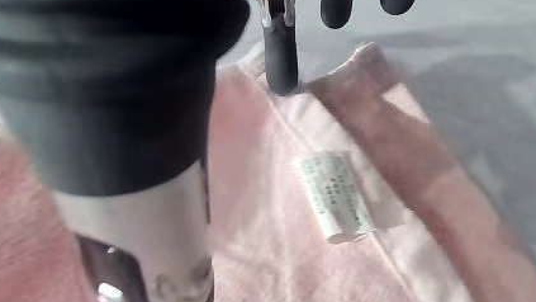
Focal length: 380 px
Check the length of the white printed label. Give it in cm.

4.1

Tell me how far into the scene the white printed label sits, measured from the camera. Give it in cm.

18.4

